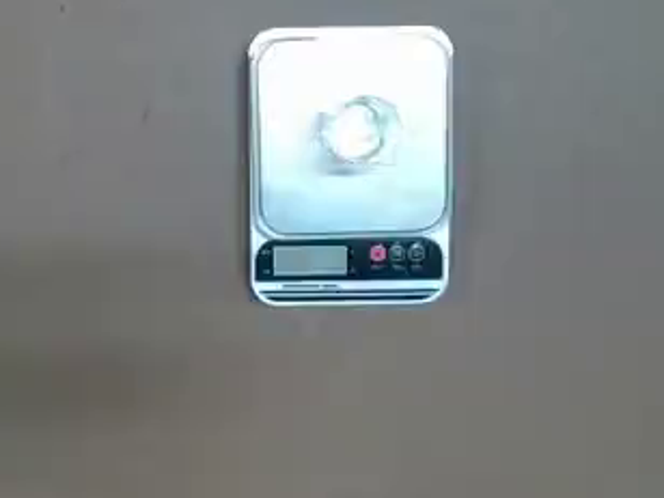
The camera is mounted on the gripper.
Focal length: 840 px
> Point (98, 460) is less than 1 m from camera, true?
yes
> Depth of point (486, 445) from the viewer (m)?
The camera is 0.690 m from point (486, 445).
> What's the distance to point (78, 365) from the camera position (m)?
I'd say 0.633 m.
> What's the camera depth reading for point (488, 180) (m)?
0.659 m from the camera.
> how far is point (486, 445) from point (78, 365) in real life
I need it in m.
The distance is about 0.328 m.
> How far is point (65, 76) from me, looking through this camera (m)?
The camera is 0.601 m from point (65, 76).
